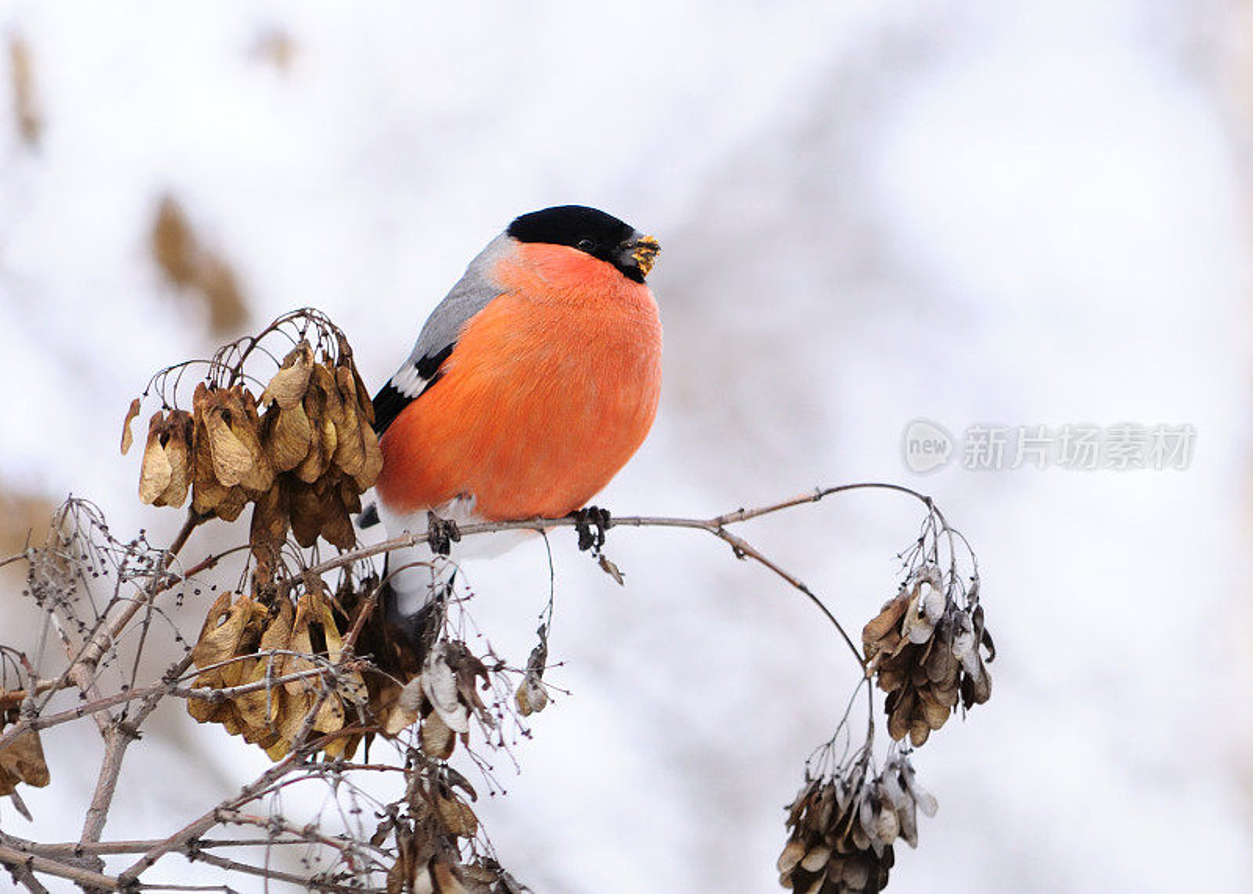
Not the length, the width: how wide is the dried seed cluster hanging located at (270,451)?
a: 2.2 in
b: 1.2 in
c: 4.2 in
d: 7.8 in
a

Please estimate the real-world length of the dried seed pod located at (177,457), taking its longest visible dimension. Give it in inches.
0.9 in.

